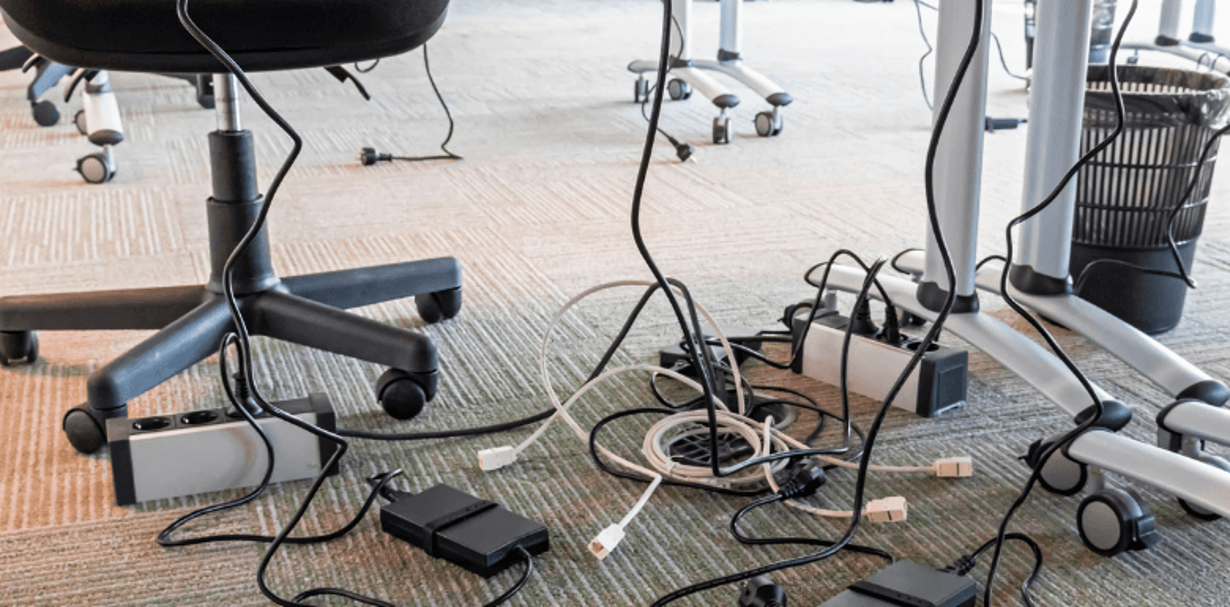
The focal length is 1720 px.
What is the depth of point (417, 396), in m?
2.018
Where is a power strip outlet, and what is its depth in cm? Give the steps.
Pixel: (213, 451)
Opposite edges: (111, 464), (335, 428)
Span in the image = sqrt((335 - 111)**2 + (464 - 428)**2) = 227 px
Actual span ~ 24.1 cm
Depth = focal length * actual span / span in the image = 1720 * 24.1 / 227 = 182.6 cm
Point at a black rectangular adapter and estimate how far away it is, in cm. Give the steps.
Pixel: (462, 528)
Opposite edges: (380, 510), (547, 547)
Span in the image = sqrt((547 - 380)**2 + (547 - 510)**2) = 171 px
Actual span ~ 17.1 cm
Depth = focal length * actual span / span in the image = 1720 * 17.1 / 171 = 172.0 cm
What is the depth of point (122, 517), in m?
1.796
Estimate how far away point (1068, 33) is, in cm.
203.1
